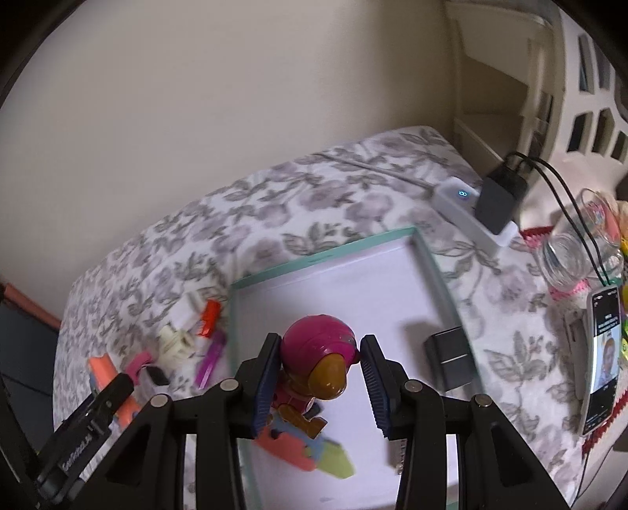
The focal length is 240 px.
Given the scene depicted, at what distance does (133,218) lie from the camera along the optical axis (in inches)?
18.43

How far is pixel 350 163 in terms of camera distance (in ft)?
1.214

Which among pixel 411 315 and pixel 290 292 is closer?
pixel 411 315

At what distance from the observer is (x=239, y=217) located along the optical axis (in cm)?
38.2

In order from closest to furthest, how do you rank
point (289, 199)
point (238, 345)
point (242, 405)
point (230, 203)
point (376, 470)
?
point (242, 405)
point (376, 470)
point (238, 345)
point (289, 199)
point (230, 203)

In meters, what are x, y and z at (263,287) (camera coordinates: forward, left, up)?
(0.292, 0.067, -0.014)

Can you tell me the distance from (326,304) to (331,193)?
0.571ft

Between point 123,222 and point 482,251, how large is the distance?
29.49 inches

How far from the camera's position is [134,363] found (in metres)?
0.257

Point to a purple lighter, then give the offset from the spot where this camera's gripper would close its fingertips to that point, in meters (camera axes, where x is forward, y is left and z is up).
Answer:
[210, 363], offset (0.133, 0.133, -0.070)

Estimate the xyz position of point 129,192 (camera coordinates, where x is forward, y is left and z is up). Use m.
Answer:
(0.413, 0.441, 0.196)

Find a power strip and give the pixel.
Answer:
(471, 220)

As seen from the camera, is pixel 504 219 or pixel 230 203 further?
pixel 230 203

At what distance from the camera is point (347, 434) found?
0.193 meters

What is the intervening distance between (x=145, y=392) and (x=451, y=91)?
770mm

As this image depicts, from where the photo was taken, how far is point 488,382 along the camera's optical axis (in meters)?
0.177

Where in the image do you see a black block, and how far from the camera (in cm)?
(450,361), 16.7 cm

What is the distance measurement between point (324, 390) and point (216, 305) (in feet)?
0.777

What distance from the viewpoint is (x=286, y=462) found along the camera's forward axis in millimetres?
191

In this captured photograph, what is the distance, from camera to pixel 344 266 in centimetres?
28.0
